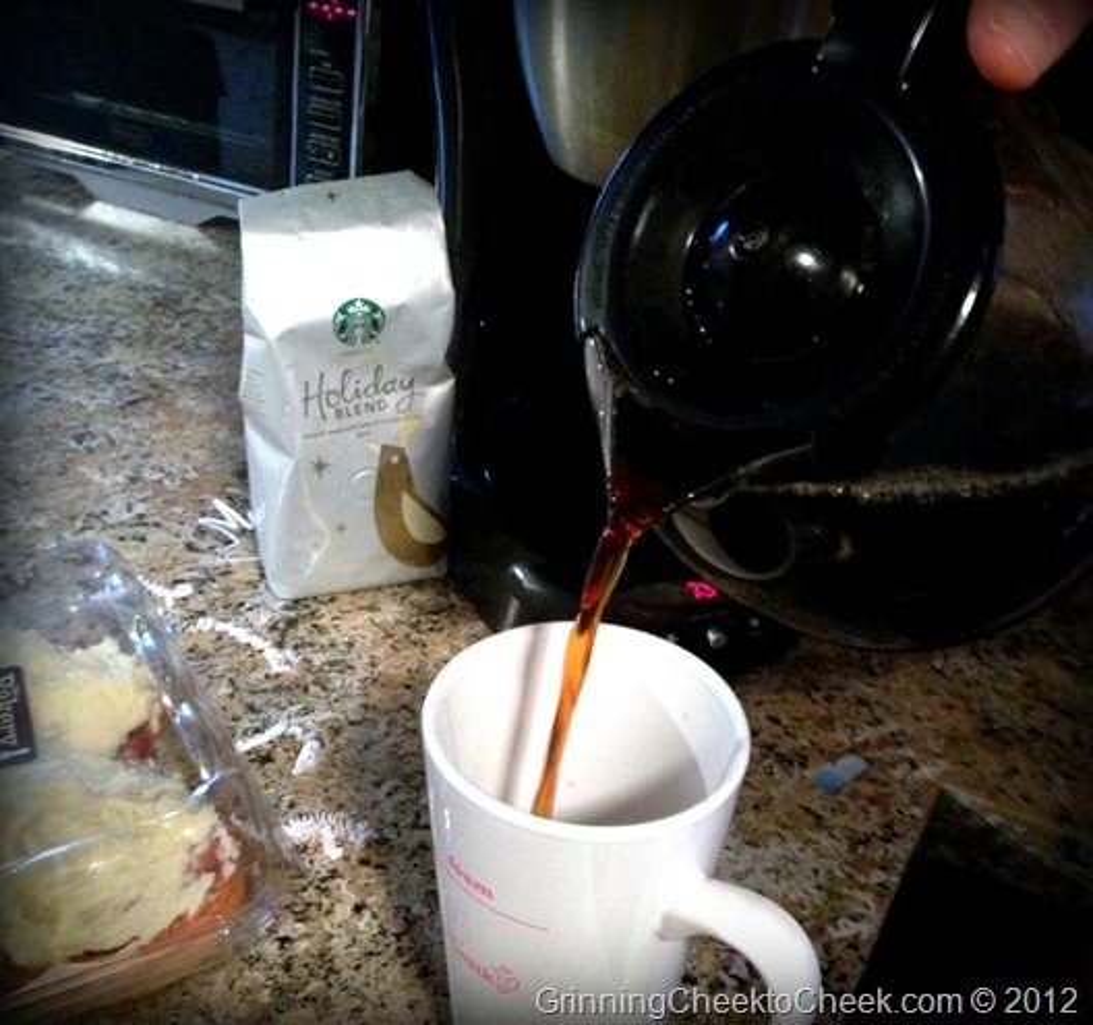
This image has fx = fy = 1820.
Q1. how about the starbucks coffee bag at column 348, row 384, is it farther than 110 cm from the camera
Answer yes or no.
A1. No.

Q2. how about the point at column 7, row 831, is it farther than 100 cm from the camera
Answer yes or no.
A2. No.

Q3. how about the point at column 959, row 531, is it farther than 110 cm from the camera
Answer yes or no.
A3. No.

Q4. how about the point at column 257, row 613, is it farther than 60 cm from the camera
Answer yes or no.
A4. Yes.

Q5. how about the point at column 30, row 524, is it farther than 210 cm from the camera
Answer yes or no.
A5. No.

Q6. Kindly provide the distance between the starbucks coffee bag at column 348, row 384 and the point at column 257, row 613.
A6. Looks like 12.6 cm.

